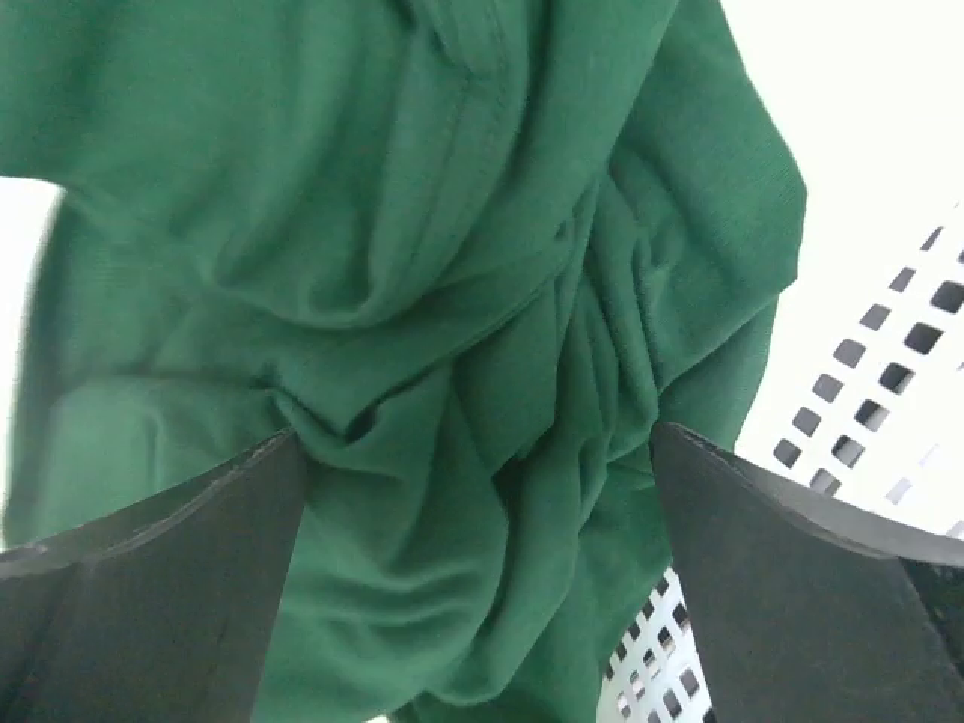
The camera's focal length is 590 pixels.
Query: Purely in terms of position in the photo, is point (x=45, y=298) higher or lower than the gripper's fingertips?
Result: higher
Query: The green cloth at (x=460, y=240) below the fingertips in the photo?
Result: no
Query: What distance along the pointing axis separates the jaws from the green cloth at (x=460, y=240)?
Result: 23mm
